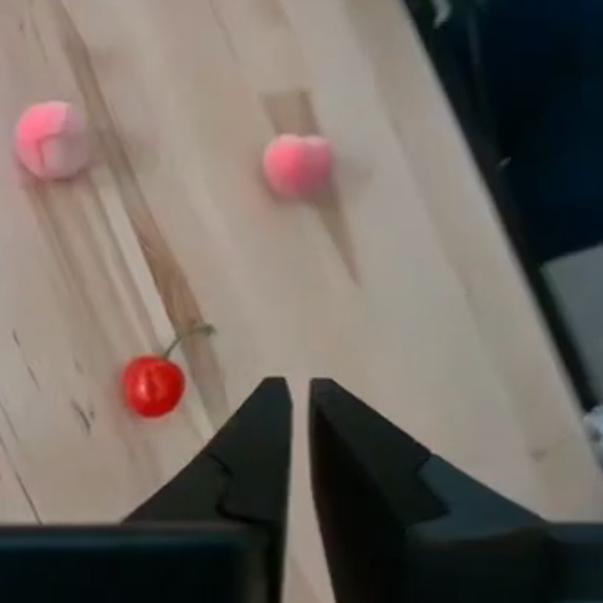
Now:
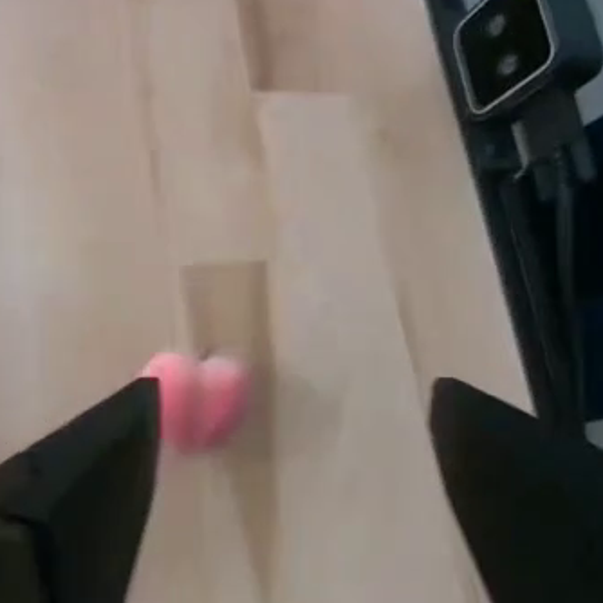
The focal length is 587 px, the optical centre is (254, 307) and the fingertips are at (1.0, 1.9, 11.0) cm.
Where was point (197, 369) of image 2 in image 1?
[301, 144]
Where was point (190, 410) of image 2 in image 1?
[303, 168]
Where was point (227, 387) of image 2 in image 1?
[316, 153]
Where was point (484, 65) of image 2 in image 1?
out of view
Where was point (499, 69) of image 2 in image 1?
out of view
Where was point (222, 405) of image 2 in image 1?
[320, 163]
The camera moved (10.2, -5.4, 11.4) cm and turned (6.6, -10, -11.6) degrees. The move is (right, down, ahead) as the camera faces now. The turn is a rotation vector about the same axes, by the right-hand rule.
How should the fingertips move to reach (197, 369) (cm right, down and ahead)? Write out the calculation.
Match in image 1: (301, 144)
Lens distortion: small
Without the rotation = (301, 144) rotated by (-6.6, 10, 11.6) degrees = (429, 234)
Shift in x = 429 - 197 = 232 px
Pixels from centre = 429 - 254 = 175 px
Depth = (focal length × move right - pixels from centre × move ahead) / shift = (587 × 10.2 - 175 × 11.4) / 232 = (5987.4 - 1995) / 232 = 3992.4 / 232 = 17.2 cm
Right of the camera = (x - centre x) × depth / focal length = (197 - 254) × 17.2 / 587 = -1.7 cm
Down from the camera = (y - centre y) × depth / focal length = (369 - 307) × 17.2 / 587 = 1.8 cm
From the fingertips = (right, down, depth) - fingertips = (-1.7, 1.8, 17.2) - (1.0, 1.9, 11.0) = (-2.7, -0.1, 6.2) cm
Between the fingers? no
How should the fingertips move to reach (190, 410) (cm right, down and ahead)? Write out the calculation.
Match in image 1: (303, 168)
Lens distortion: small
Without the rotation = (303, 168) rotated by (-6.6, 10, 11.6) degrees = (427, 257)
Shift in x = 427 - 190 = 237 px
Pixels from centre = 427 - 254 = 173 px
Depth = (focal length × move right - pixels from centre × move ahead) / shift = (587 × 10.2 - 173 × 11.4) / 237 = (5987.4 - 1972.2) / 237 = 4015.2 / 237 = 16.9 cm
Right of the camera = (x - centre x) × depth / focal length = (190 - 254) × 16.9 / 587 = -1.8 cm
Down from the camera = (y - centre y) × depth / focal length = (410 - 307) × 16.9 / 587 = 3.0 cm
From the fingertips = (right, down, depth) - fingertips = (-1.8, 3.0, 16.9) - (1.0, 1.9, 11.0) = (-2.8, 1.1, 5.9) cm
Between the fingers? no
